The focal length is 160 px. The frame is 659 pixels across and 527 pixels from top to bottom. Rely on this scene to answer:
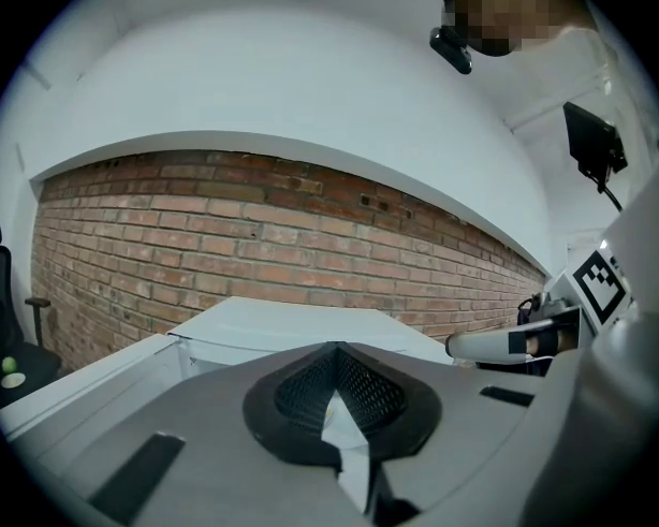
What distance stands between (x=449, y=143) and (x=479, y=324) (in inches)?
39.32

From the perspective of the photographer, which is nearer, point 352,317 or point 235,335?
point 235,335

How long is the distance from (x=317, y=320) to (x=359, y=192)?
1.446 feet

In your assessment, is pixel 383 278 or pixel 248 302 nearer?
pixel 248 302

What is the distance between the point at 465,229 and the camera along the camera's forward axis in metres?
0.674

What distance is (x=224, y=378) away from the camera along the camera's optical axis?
57 mm

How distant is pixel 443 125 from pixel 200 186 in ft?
3.168

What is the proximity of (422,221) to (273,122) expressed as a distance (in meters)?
0.628

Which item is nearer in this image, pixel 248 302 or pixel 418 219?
pixel 248 302

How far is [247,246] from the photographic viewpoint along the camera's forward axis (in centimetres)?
45.4

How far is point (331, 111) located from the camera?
361 mm

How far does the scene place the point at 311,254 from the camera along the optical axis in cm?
49.8

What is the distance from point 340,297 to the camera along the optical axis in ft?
1.706

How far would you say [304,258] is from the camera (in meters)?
0.493

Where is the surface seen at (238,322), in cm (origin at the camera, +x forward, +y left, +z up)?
(26.1, 16.2, -10.6)

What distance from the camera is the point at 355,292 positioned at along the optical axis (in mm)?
533

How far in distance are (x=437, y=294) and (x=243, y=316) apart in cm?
72.7

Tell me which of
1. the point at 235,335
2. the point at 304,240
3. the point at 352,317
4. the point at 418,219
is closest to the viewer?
the point at 235,335

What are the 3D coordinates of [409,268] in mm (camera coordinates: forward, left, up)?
(586, -309, -21)

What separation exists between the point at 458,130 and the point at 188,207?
3.744ft

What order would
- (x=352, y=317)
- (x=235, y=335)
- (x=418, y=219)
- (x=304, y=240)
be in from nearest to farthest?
(x=235, y=335), (x=352, y=317), (x=304, y=240), (x=418, y=219)

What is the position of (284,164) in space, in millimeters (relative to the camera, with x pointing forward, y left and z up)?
(476, 148, 325)

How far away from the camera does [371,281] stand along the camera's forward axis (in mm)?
547
